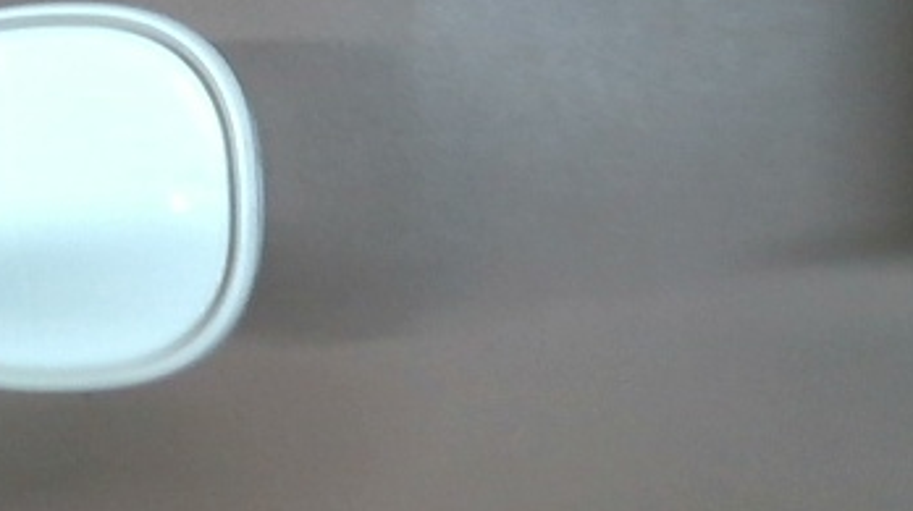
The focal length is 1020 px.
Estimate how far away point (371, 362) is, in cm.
46.7
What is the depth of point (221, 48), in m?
0.453
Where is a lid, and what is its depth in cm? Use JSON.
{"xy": [64, 150], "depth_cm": 32.6}
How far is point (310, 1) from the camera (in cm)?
45.0
